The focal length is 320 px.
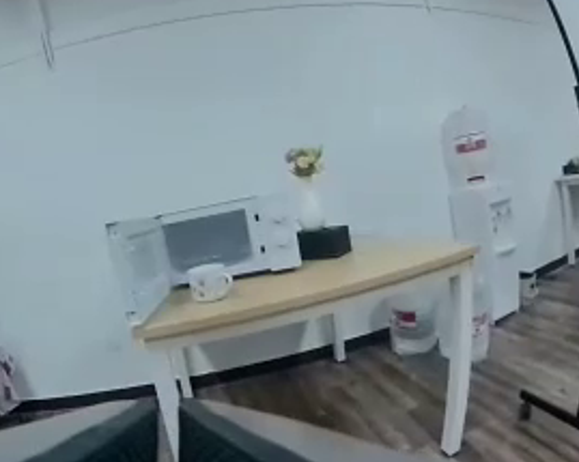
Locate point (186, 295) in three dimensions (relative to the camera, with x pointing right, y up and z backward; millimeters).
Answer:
(-306, -200, -945)

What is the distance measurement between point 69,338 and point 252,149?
5.014 feet

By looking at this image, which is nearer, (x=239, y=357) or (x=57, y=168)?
(x=57, y=168)

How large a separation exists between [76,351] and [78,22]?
2.027 meters

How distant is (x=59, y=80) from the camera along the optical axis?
144.3cm

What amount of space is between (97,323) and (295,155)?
1.371m

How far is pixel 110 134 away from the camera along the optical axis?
1555 mm

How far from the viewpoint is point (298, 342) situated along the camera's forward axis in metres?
1.963

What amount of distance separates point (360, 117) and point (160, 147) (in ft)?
4.105

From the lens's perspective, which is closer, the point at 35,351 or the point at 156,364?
the point at 156,364

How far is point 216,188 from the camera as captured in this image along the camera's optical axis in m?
1.767

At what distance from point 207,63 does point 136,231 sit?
1.404 m

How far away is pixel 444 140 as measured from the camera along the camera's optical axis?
2.270 meters

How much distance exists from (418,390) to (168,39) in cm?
233.4

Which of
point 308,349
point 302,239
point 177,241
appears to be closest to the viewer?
point 177,241

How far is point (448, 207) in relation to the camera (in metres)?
2.338

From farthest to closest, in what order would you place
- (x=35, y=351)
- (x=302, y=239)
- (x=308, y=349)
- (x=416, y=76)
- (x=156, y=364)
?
1. (x=416, y=76)
2. (x=308, y=349)
3. (x=35, y=351)
4. (x=302, y=239)
5. (x=156, y=364)

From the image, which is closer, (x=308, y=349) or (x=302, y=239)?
(x=302, y=239)

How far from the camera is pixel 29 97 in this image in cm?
137.6

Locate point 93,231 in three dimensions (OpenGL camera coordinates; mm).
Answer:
(-1039, 5, -1525)

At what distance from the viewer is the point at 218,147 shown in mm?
1771

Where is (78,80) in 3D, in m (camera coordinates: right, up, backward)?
(-1.136, 0.903, -1.486)

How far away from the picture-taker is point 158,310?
2.662 ft
